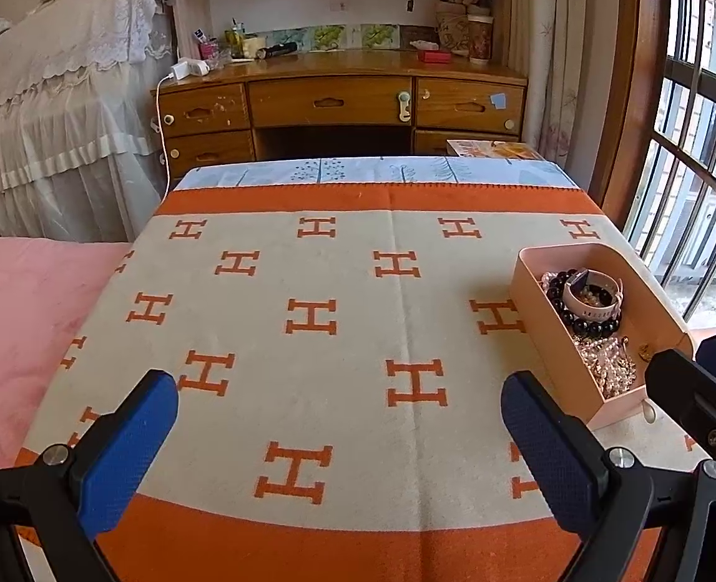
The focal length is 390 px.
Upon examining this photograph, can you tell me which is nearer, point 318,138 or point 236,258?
point 236,258

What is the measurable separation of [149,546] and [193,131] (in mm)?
1193

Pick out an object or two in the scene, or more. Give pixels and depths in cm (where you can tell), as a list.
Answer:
- orange-and-cream H-pattern blanket (338,341): 32.9 cm
- white lace dust cover (57,90)

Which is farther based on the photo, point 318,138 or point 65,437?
point 318,138

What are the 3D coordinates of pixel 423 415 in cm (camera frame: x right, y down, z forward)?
(4.9, 9.3, 27.3)

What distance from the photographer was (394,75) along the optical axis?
3.132ft

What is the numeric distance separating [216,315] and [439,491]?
253 mm

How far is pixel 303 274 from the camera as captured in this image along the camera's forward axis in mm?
395

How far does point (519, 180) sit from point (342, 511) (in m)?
0.530

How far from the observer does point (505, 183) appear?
544mm

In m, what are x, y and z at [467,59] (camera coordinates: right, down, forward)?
(0.399, -0.801, 1.128)

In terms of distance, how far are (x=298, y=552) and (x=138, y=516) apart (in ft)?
0.381

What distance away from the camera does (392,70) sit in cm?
94.8

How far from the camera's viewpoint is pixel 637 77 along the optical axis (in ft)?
2.037

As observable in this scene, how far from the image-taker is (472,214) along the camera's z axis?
0.475 meters

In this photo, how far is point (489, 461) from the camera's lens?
0.241m

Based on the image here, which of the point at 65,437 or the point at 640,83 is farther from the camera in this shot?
the point at 640,83

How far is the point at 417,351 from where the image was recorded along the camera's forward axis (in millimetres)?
318
